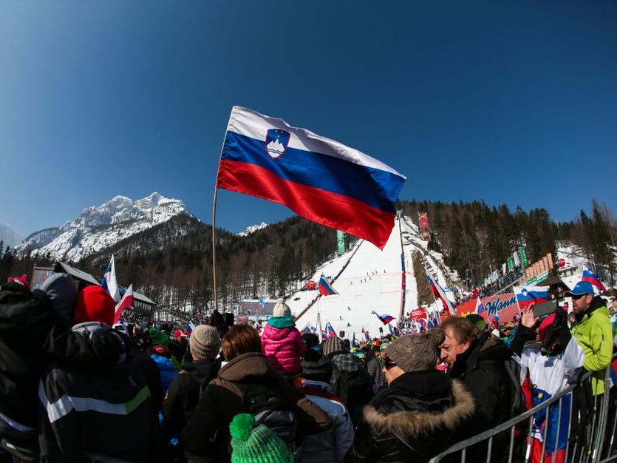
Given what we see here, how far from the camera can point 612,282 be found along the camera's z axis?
44913 mm

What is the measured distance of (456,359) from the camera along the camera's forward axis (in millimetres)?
2873

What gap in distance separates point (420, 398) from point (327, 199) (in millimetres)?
4049

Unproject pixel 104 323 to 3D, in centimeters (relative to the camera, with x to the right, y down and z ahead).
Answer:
(-123, 55, 206)

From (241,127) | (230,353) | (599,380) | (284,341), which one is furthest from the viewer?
(241,127)

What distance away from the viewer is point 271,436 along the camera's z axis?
155cm

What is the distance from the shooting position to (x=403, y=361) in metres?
2.24

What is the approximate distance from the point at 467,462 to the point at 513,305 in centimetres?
1848

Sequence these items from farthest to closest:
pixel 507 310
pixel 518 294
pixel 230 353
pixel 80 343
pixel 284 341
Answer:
1. pixel 507 310
2. pixel 518 294
3. pixel 284 341
4. pixel 230 353
5. pixel 80 343

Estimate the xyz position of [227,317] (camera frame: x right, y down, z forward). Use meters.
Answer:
(-1.21, 1.29, 5.13)

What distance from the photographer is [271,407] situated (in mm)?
1999

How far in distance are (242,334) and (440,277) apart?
5925cm

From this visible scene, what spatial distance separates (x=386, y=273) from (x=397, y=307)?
2149 centimetres

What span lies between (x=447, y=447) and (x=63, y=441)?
6.98 ft

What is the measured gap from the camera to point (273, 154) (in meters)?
5.66

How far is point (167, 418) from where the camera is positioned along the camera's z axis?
8.95ft

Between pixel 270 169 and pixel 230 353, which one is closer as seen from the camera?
pixel 230 353

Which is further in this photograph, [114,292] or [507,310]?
[507,310]

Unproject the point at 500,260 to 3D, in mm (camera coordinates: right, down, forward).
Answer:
(34211, 5140, 60907)

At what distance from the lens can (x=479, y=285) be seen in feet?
200

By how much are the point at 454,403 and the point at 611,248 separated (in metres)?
67.8

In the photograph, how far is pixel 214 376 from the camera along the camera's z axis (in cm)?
300

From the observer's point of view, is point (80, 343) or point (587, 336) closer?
point (80, 343)
